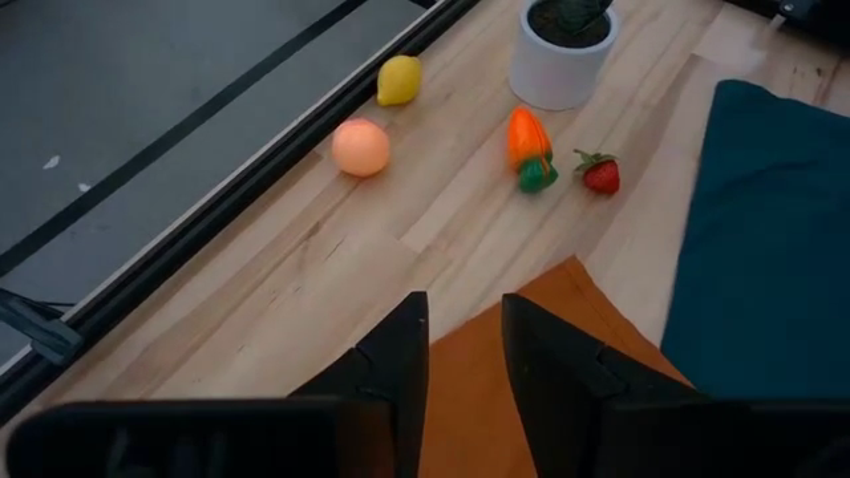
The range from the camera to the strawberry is 15.5 inches.
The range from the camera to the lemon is 17.0 inches.
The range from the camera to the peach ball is 15.1 inches.
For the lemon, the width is 1.7 inches.
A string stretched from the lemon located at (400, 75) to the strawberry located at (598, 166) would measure 8.4 inches.
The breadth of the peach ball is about 2.0 inches.
